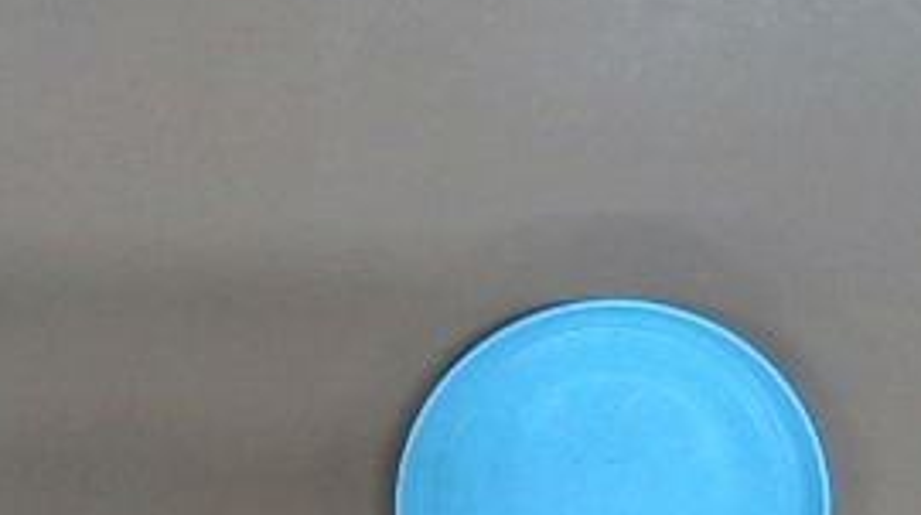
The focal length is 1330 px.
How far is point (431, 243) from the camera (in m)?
0.609
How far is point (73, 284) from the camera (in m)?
0.616
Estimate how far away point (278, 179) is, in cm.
60.7
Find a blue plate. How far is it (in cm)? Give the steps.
Pixel: (608, 496)
Edges: (397, 508), (830, 508)
Size in pixels = 830 − 397 = 433 px
True size ≈ 19.7 cm
Depth = focal length × true size / size in pixels = 1330 × 19.7 / 433 = 60.5 cm
